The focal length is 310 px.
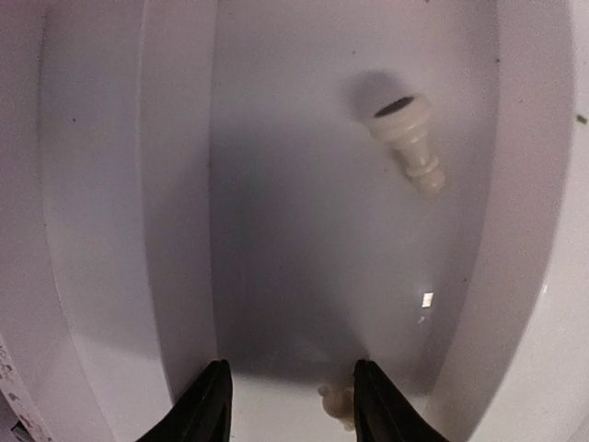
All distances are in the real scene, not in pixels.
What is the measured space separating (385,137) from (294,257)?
4.0 centimetres

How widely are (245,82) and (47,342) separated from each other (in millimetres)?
132

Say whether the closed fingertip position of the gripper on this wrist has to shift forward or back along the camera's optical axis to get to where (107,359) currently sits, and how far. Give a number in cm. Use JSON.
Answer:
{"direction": "forward", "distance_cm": 2.1}

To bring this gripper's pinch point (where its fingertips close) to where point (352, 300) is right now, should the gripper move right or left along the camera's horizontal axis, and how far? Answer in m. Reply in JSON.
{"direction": "right", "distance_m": 0.017}

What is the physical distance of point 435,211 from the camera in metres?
0.077

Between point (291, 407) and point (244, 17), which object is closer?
point (244, 17)

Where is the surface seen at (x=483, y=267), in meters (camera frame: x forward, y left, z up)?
(0.078, -0.055, -0.015)

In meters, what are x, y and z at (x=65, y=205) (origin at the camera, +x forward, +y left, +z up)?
(0.097, 0.085, 0.004)

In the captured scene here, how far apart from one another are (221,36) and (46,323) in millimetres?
132

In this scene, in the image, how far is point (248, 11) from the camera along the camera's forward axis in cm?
7.1

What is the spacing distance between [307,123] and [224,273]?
0.049 meters

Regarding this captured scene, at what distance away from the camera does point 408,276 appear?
8.3 cm

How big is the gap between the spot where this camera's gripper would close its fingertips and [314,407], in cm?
2.1

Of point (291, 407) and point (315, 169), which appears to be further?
point (291, 407)

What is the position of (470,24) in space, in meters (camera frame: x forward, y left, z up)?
(0.063, -0.047, 0.051)

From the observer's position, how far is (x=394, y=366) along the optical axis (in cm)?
9.1

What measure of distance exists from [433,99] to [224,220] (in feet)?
0.214

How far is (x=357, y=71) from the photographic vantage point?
72 mm

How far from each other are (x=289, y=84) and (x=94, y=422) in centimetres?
18.8

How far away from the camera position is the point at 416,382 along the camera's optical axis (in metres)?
0.092

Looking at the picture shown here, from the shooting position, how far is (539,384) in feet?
0.280

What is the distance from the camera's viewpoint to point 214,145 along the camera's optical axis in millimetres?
82

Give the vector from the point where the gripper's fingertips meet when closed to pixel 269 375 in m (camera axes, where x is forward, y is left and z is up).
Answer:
(0.006, 0.008, -0.003)

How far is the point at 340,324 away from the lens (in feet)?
0.295

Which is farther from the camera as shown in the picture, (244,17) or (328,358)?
(328,358)
